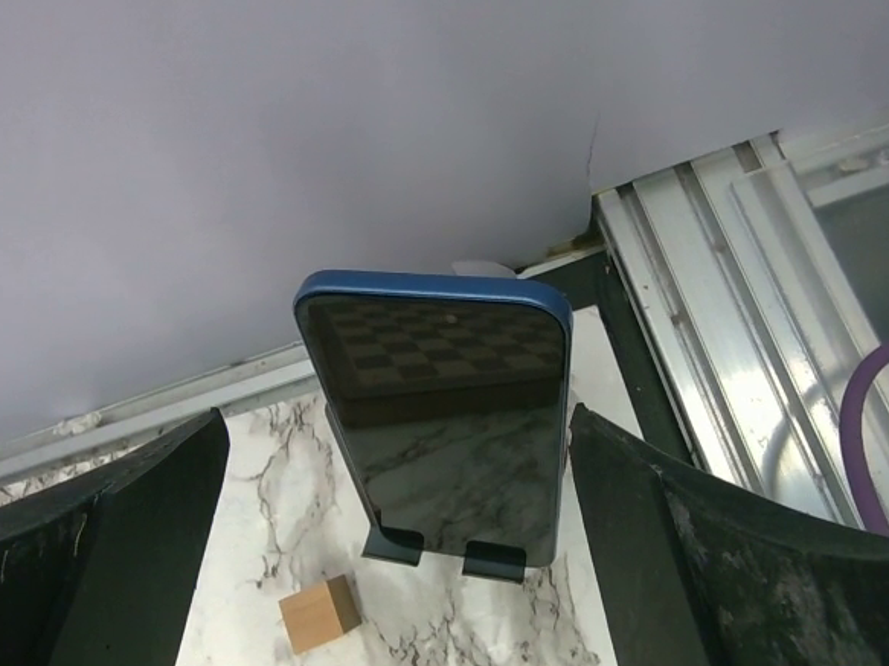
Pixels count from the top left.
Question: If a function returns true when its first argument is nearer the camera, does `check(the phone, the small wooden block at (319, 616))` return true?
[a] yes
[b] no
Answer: a

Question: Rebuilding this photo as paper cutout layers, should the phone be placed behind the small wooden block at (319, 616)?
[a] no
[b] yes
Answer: a

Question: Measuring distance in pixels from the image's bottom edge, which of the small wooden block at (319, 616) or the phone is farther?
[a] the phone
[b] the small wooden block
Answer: a

